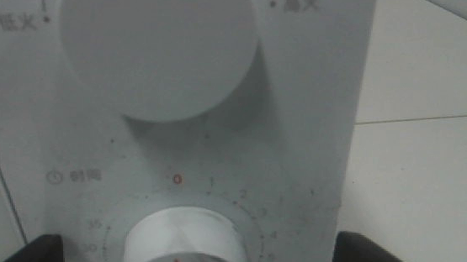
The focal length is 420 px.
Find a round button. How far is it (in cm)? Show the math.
Position in the image: (161, 40)
Edge pixels: (62, 45), (256, 45)
Span in the image = 256 - 62 = 194 px
True span ≈ 3.6 cm
Depth = focal length · true span / span in the image = 420 · 3.6 / 194 = 7.8 cm
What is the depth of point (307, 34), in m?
0.095
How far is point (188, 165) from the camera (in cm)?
11.2
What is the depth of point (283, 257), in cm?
13.4
